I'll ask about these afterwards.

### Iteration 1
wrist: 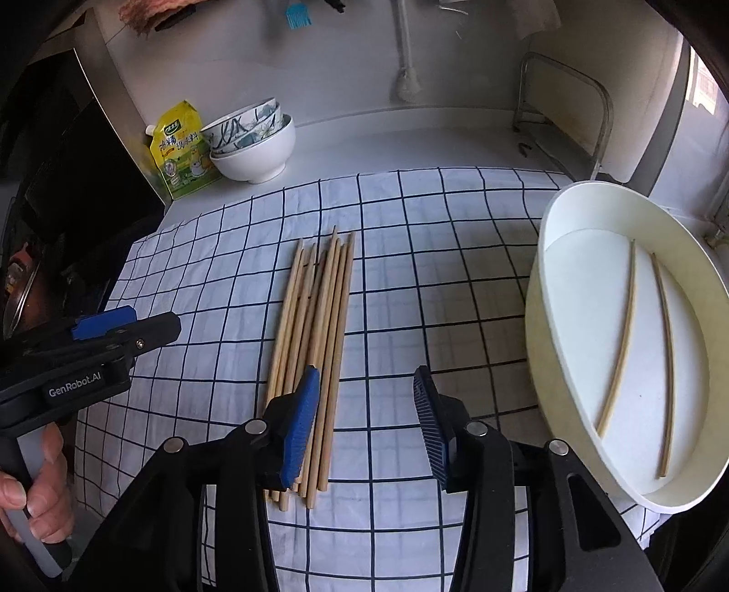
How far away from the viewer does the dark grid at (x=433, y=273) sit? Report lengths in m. 0.246 m.
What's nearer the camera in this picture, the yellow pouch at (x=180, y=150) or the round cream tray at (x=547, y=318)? The round cream tray.
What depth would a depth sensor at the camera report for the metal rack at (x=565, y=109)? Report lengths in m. 0.226 m.
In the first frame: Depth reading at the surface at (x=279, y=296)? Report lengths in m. 0.260 m.
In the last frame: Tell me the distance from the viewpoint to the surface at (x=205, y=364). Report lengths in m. 0.235 m.

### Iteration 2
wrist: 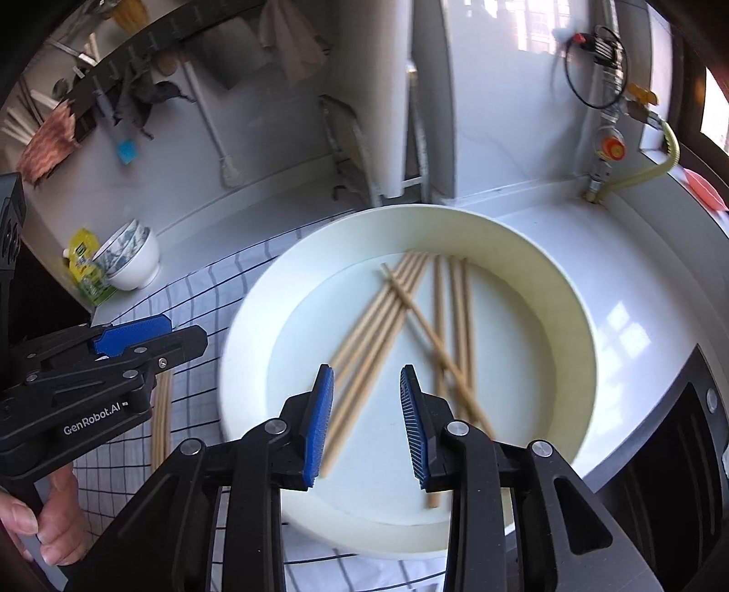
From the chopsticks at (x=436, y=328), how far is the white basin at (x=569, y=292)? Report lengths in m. 0.122 m.
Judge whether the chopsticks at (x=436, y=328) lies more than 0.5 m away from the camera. No.
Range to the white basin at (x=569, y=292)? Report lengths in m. 0.180 m.
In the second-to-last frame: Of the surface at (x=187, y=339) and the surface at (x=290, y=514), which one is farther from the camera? The surface at (x=187, y=339).
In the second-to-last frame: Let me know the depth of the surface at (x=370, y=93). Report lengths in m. 0.351 m.

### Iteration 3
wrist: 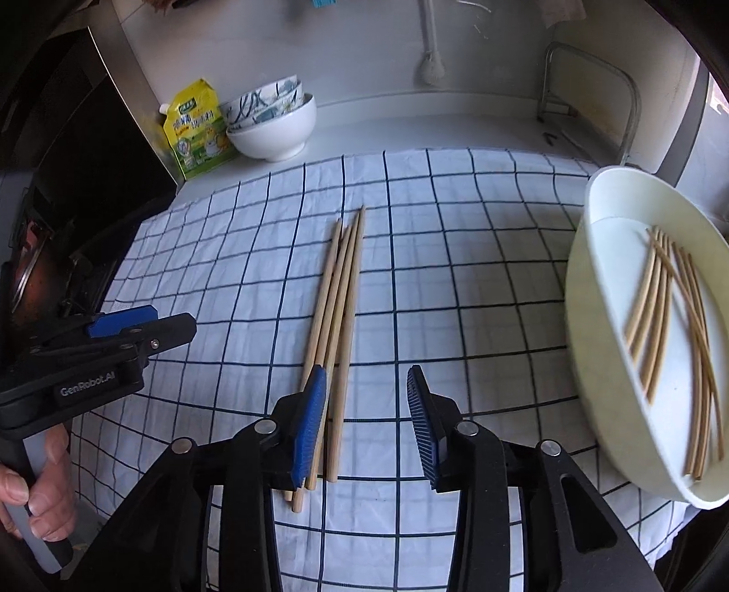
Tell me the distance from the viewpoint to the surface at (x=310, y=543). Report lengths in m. 0.132 m.
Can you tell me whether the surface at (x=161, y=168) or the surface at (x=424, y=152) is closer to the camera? The surface at (x=424, y=152).
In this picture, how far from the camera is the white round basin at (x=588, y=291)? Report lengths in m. 0.116 m.
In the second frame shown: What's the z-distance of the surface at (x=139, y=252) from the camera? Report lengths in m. 0.362 m.
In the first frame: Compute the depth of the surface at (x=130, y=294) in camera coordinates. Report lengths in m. 0.309 m.
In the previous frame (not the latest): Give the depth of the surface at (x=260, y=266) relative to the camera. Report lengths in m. 0.353 m.
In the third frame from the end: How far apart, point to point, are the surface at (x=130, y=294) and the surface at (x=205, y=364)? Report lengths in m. 0.223 m.
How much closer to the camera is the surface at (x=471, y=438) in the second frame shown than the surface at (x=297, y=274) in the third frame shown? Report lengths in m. 0.168 m.
